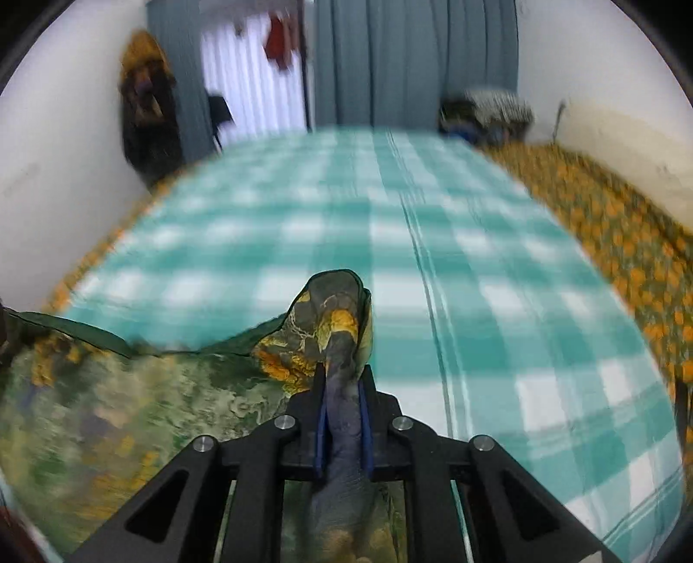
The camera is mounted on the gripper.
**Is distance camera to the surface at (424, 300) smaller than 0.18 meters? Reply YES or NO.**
NO.

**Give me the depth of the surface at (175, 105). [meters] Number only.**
1.483

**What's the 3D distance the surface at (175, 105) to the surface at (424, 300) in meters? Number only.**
2.542

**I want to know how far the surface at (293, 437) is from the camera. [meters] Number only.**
0.070

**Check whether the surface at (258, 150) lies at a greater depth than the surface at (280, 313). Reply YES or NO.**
YES.

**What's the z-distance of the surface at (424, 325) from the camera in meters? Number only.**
0.341

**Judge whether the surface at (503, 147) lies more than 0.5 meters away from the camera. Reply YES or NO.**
YES.

